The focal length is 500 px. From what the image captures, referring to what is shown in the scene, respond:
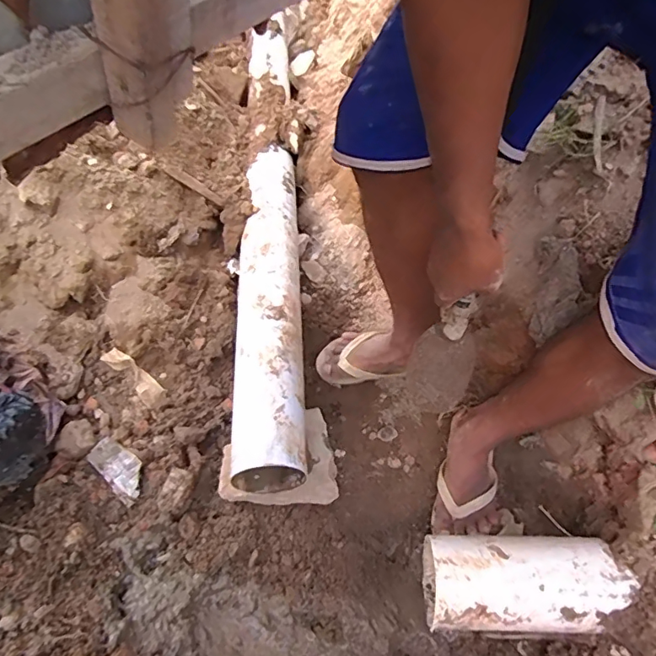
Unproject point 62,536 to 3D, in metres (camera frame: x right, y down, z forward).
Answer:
(-0.383, 0.301, 0.727)

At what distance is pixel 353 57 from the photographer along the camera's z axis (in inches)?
42.50

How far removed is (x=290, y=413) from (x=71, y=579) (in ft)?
1.238

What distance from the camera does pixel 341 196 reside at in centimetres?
109.5

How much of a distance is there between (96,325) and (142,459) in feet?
0.805

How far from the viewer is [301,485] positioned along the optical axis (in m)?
0.788

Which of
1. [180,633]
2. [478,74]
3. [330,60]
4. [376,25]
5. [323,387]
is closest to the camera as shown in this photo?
[478,74]

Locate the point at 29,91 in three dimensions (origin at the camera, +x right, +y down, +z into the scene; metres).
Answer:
(-0.270, -0.214, 0.455)

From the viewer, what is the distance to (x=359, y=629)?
0.756 meters

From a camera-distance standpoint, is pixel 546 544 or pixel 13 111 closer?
pixel 13 111

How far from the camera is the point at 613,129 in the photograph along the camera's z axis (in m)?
0.767

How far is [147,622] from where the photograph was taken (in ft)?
2.306

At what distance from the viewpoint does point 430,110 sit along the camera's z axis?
0.395m

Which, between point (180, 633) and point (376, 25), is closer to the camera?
point (180, 633)

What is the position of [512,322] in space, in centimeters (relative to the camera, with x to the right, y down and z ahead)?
(30.4, -0.9, 82.9)

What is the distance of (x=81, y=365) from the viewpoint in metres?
0.868

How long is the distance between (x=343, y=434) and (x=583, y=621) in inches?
18.14

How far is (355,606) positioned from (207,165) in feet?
2.978

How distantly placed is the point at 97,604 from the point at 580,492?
0.718 m

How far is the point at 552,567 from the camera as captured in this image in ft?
2.111

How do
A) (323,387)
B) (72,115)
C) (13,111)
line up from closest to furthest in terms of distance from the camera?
1. (13,111)
2. (72,115)
3. (323,387)

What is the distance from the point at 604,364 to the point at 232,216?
72.0 cm
